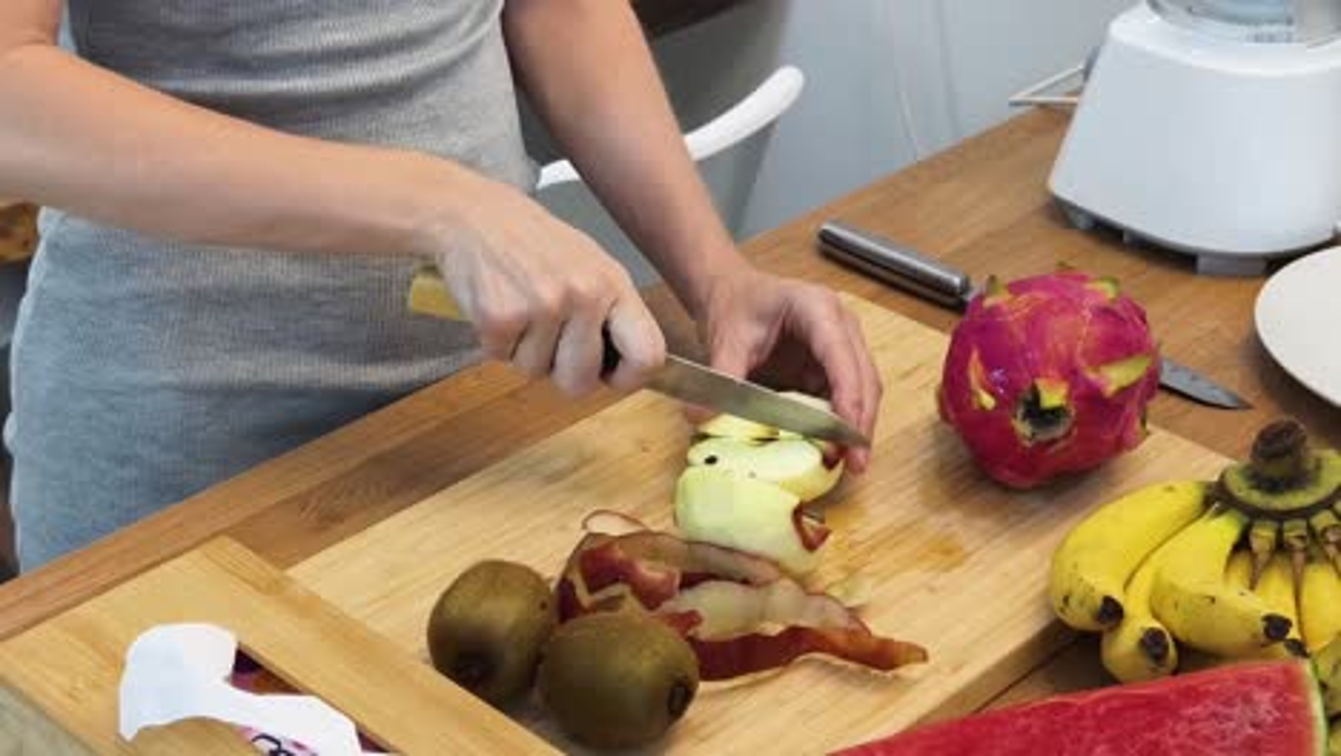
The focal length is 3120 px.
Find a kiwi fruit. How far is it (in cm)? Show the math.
Location: (491, 628)
Edges: (471, 691), (514, 562)
Apparent span = sqrt((514 - 471)^2 + (691 - 562)^2) = 136 px
Physical span ≈ 5.8 cm
Depth = focal length * physical span / apparent span = 3120 * 5.8 / 136 = 133.1 cm
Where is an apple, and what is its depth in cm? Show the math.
Location: (772, 462)
Edges: (691, 448), (840, 476)
Apparent span = sqrt((840 - 691)^2 + (476 - 448)^2) = 152 px
Physical span ≈ 7.2 cm
Depth = focal length * physical span / apparent span = 3120 * 7.2 / 152 = 147.8 cm
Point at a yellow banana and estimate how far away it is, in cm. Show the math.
Location: (1116, 551)
Edges: (1055, 611), (1184, 482)
Apparent span = sqrt((1184 - 1055)^2 + (611 - 482)^2) = 182 px
Physical span ≈ 8.1 cm
Depth = focal length * physical span / apparent span = 3120 * 8.1 / 182 = 138.9 cm
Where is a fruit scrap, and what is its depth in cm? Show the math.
Location: (720, 605)
Edges: (568, 559), (924, 660)
Apparent span = sqrt((924 - 568)^2 + (660 - 559)^2) = 370 px
Physical span ≈ 16.4 cm
Depth = focal length * physical span / apparent span = 3120 * 16.4 / 370 = 138.3 cm
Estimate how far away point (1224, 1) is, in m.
1.810
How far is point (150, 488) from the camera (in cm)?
163.2
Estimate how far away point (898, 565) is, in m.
1.462
